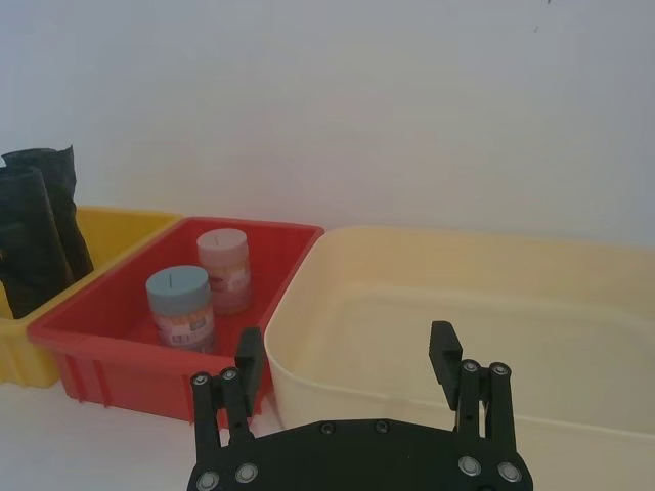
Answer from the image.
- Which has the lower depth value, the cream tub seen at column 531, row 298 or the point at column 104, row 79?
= cream tub seen at column 531, row 298
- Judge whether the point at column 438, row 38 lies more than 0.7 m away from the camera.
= no
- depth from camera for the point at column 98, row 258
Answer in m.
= 0.540
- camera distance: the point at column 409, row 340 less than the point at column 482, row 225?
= yes
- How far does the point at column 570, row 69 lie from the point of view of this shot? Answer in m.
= 0.411
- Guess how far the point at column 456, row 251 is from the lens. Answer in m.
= 0.443
